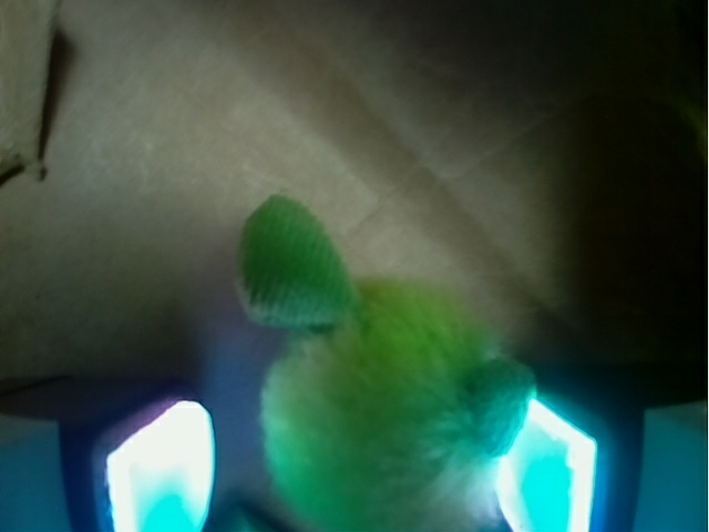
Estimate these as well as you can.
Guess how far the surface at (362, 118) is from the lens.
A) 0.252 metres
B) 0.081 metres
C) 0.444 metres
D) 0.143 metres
B
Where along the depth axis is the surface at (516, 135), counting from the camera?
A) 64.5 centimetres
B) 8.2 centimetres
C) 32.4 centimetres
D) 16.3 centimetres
B
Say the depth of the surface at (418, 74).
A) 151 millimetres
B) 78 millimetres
B
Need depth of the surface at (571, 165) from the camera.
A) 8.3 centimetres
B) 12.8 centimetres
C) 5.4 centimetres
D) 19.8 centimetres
A
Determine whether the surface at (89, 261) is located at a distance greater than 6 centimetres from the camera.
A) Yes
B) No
A
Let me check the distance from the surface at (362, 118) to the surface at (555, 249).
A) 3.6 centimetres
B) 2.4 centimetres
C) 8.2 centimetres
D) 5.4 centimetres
D
